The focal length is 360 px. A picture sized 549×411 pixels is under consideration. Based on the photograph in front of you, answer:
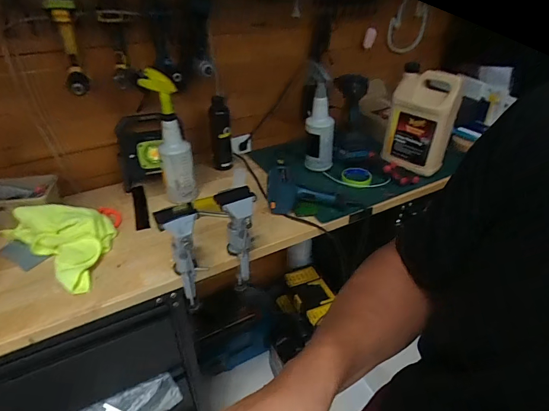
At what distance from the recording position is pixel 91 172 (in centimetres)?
101.2

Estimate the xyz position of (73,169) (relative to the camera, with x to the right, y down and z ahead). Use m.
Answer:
(-0.563, -0.102, 1.000)

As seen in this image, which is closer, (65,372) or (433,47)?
(65,372)

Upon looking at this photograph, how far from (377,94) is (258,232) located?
0.813 m

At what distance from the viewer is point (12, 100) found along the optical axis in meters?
0.873

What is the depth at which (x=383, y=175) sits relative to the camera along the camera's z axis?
1.029 meters

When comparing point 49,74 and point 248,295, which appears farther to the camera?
point 248,295

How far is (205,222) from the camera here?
886 millimetres

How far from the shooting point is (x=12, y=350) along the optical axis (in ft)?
2.089

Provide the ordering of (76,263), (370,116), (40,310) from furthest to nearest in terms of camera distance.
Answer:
(370,116) > (76,263) > (40,310)

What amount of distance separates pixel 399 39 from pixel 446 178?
0.568m

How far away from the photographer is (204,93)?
1112mm

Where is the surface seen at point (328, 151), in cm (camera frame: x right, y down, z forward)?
(15.9, -15.9, 104.5)

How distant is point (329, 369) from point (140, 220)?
78.2cm

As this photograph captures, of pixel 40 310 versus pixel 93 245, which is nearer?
pixel 40 310

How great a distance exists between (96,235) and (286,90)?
0.703m

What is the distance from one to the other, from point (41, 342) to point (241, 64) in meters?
0.891

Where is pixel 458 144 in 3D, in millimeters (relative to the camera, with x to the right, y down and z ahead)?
(595, -198, 1155)

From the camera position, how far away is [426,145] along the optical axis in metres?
1.015

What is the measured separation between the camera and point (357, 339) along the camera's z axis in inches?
12.76

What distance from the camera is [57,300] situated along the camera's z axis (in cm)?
68.9

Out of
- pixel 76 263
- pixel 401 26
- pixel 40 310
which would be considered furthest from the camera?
pixel 401 26

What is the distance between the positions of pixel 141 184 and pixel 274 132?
486mm
